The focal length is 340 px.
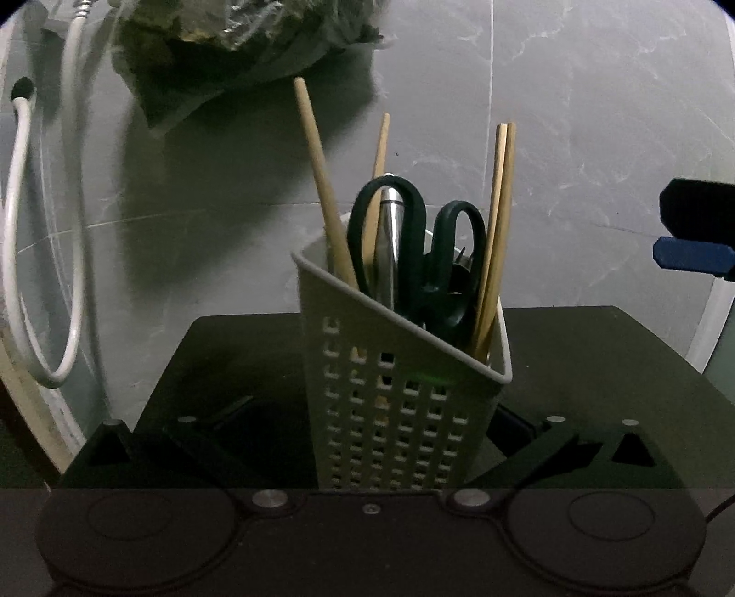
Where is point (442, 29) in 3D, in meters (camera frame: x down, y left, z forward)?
(-0.343, -0.084, 0.302)

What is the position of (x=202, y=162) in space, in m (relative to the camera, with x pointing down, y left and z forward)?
(-0.180, 0.201, 0.343)

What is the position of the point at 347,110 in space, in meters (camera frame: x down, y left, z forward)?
(-0.233, 0.029, 0.343)

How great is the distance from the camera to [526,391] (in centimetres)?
30.6

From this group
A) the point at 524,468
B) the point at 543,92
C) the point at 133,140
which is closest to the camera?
the point at 524,468

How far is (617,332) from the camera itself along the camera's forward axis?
41.7 centimetres

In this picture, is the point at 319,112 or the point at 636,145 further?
the point at 636,145

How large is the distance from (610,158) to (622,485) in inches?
21.64

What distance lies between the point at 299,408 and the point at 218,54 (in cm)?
29.8

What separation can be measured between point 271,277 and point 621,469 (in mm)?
419

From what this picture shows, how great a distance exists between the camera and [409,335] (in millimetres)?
114

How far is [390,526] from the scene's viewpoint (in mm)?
50

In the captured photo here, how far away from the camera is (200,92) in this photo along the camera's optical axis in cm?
21.9

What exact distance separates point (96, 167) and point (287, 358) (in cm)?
36.4

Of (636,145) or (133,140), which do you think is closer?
(133,140)

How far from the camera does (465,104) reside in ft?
1.159

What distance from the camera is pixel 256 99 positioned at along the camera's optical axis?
31.9 centimetres

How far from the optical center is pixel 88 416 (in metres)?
0.413

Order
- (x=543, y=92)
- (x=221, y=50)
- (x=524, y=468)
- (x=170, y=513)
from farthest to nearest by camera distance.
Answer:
(x=543, y=92)
(x=221, y=50)
(x=524, y=468)
(x=170, y=513)

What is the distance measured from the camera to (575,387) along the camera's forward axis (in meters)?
0.310

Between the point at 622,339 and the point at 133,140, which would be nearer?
the point at 133,140

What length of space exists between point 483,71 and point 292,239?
325 millimetres

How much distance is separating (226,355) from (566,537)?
13.84 inches
